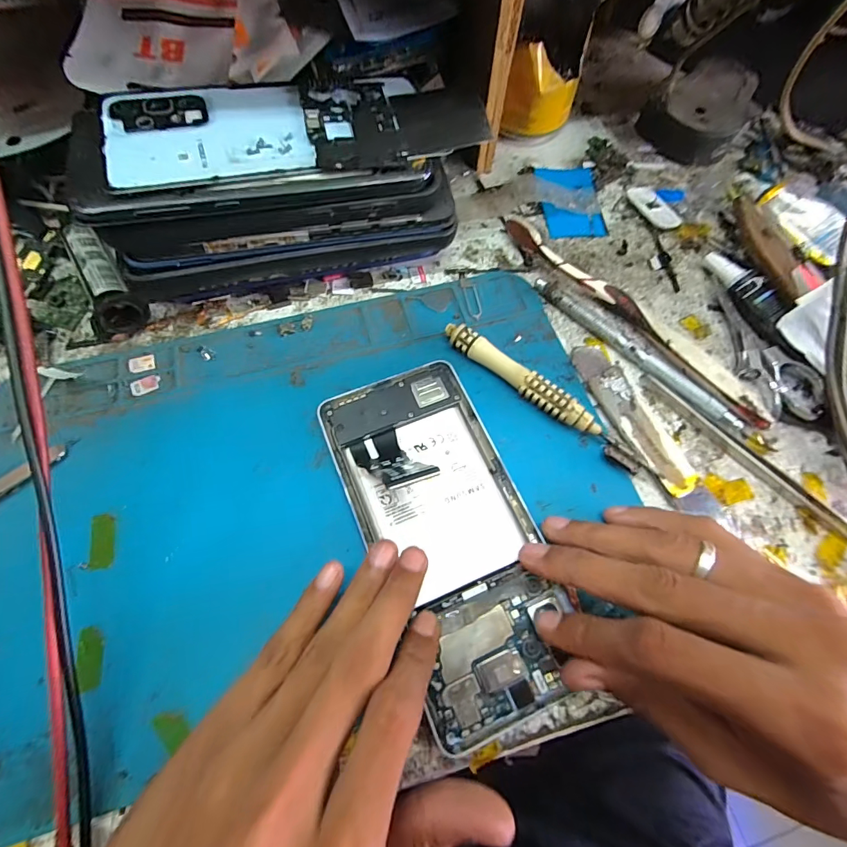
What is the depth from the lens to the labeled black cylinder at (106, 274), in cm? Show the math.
Opposite edges: (87, 226), (125, 337)
Real span across the view: about 6.4 cm
Span in pixels = sqrt((125 - 87)^2 + (337 - 226)^2) = 117 px
Focal length: about 420 px
Distance = focal length * real span / span in pixels = 420 * 6.4 / 117 = 23.0 cm
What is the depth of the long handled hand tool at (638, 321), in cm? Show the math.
Opposite edges: (504, 220), (767, 419)
Real span across the view: about 18.7 cm
Span in pixels = sqrt((767 - 504)^2 + (419 - 220)^2) = 330 px
Distance = focal length * real span / span in pixels = 420 * 18.7 / 330 = 23.8 cm
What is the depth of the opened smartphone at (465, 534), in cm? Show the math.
Opposite edges: (395, 375), (521, 720)
Real span across the view: about 16.3 cm
Span in pixels = sqrt((521 - 395)^2 + (720 - 375)^2) = 367 px
Distance = focal length * real span / span in pixels = 420 * 16.3 / 367 = 18.7 cm
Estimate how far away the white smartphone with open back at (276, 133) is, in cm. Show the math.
Opposite edges: (102, 147), (397, 120)
Real span across the view: about 13.8 cm
Span in pixels = sqrt((397 - 102)^2 + (147 - 120)^2) = 296 px
Distance = focal length * real span / span in pixels = 420 * 13.8 / 296 = 19.6 cm
